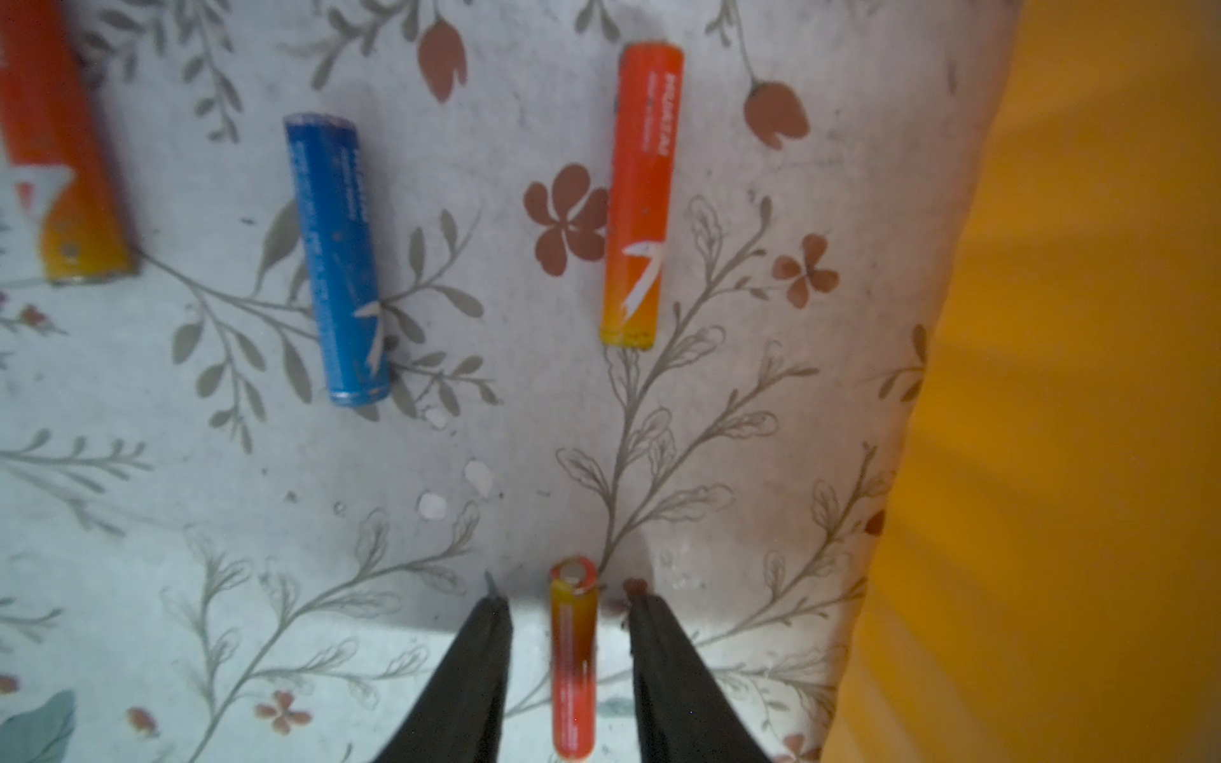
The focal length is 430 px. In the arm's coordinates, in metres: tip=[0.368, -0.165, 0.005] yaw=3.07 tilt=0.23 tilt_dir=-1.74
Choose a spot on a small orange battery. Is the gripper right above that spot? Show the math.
Small orange battery: pixel (572, 674)
Going straight down, the gripper lands at: (583, 619)
Offset right in the image ≈ -0.003 m
Offset up in the image ≈ -0.006 m
Image right, in the arm's axes = (cos(yaw), sin(yaw)) = (cos(3.07), sin(3.07)) = (-0.997, 0.072)
Image up, in the arm's axes = (-sin(yaw), cos(yaw)) = (-0.072, -0.997)
Move = offset right × image right + offset up × image up = -0.003 × (-0.997, 0.072) + (-0.006) × (-0.072, -0.997) = (0.003, 0.006) m
Target = tip + move = (0.368, -0.165) + (0.003, 0.006) = (0.371, -0.159) m
Distance to move = √(0.003² + 0.006²) = 0.007 m
Lined up (within 0.02 m)? 0.007 < 0.02, so yes
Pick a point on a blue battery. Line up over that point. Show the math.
Blue battery: pixel (340, 258)
Going straight down, the gripper lands at: (583, 619)
Offset right in the image ≈ -0.041 m
Offset up in the image ≈ 0.073 m
Image right, in the arm's axes = (cos(yaw), sin(yaw)) = (cos(3.07), sin(3.07)) = (-0.997, 0.072)
Image up, in the arm's axes = (-sin(yaw), cos(yaw)) = (-0.072, -0.997)
Move = offset right × image right + offset up × image up = -0.041 × (-0.997, 0.072) + 0.073 × (-0.072, -0.997) = (0.036, -0.076) m
Target = tip + move = (0.368, -0.165) + (0.036, -0.076) = (0.404, -0.241) m
Distance to move = √(0.036² + (-0.076)²) = 0.084 m
Lined up before moving (within 0.02 m)? 0.084 ≥ 0.02, so no
